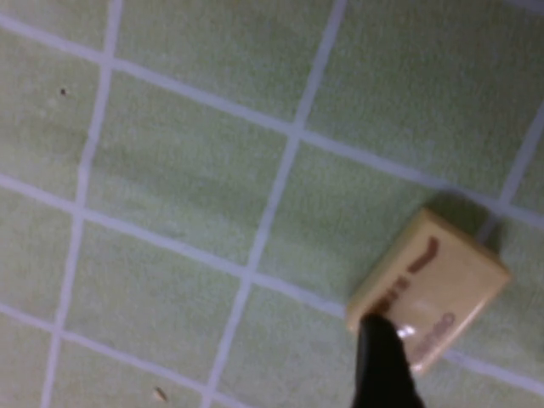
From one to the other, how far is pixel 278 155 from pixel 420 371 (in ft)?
0.21

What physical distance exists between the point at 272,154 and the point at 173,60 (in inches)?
1.29

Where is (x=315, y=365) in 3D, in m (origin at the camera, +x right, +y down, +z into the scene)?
(0.013, 0.042, 0.145)

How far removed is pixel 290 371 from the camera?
147 mm

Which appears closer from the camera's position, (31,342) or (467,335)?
(467,335)

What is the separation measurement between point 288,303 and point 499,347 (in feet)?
0.18

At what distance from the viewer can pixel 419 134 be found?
120mm

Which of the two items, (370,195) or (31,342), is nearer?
(370,195)

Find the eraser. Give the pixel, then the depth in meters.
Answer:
(429,288), 0.122 meters

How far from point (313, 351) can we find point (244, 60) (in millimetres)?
80

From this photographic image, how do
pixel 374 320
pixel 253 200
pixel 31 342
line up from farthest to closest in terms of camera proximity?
pixel 31 342 → pixel 253 200 → pixel 374 320

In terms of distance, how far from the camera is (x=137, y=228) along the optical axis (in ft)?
0.47

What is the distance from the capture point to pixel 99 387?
16.1 cm

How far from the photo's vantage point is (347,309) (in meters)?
0.13

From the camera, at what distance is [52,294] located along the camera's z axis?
6.06 inches

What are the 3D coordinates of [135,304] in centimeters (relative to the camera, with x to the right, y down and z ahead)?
(-3.9, 2.6, 15.0)

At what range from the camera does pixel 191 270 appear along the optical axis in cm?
14.3

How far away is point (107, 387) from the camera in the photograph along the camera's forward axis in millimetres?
161
